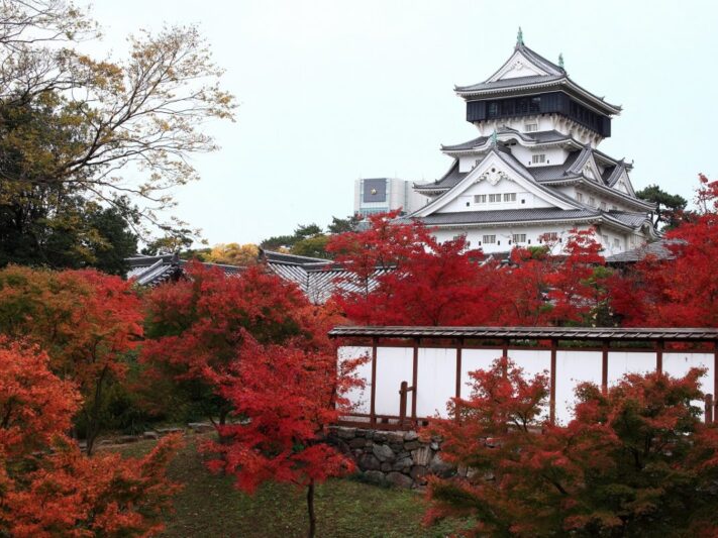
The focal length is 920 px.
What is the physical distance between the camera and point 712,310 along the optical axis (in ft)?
65.6

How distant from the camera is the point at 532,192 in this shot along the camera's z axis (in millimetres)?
53426

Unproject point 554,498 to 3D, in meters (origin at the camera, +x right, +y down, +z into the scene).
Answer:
(2.27, 2.65, 10.61)

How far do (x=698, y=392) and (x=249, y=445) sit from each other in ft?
22.7

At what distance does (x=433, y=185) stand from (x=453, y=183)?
1344mm

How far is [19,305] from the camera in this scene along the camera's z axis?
55.8 ft

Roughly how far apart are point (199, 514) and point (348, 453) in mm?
3292

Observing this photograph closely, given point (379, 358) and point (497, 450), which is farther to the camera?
point (379, 358)

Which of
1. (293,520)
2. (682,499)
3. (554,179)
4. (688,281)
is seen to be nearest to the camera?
(682,499)

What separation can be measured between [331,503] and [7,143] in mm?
9461

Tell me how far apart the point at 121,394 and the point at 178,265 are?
1251 centimetres

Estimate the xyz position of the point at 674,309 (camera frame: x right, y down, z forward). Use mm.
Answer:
(7270, 932, 21177)

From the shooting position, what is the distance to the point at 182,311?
61.5 feet

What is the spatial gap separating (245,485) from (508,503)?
500cm

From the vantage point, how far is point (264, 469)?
574 inches

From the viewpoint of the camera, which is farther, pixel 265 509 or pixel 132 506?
pixel 265 509

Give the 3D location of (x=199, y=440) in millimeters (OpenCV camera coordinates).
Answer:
(-3600, 3874, 20654)

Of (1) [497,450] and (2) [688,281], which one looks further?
(2) [688,281]

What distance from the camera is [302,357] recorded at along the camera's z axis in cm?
1513

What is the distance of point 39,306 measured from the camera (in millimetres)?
16940

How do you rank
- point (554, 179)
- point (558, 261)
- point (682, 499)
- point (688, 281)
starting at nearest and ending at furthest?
point (682, 499)
point (688, 281)
point (558, 261)
point (554, 179)

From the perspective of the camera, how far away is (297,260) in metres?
40.5

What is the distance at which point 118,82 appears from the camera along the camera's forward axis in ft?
61.5
